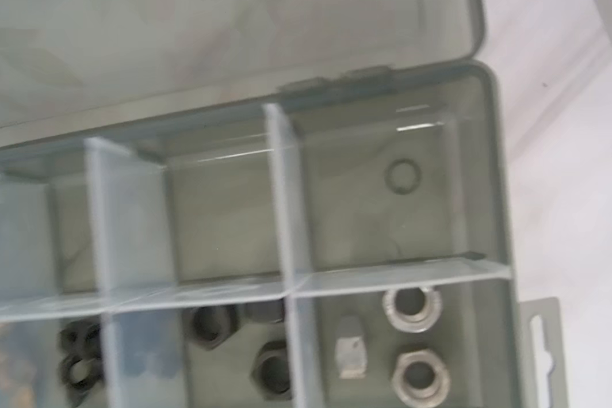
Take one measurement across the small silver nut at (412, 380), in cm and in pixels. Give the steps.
Physical size ≈ 2.5 cm
Opposite edges: (392, 383), (450, 375)
Size in pixels = √((450 - 392)² + (383 - 375)²) = 59 px
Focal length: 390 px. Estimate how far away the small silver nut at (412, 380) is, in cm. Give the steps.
Distance = focal length × physical size / size in pixels = 390 × 2.5 / 59 = 16.5 cm
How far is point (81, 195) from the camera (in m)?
0.21
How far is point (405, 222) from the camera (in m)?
0.18
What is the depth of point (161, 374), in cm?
18.7
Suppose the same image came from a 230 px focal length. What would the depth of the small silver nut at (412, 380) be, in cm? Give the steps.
Distance = focal length × physical size / size in pixels = 230 × 2.5 / 59 = 9.7 cm
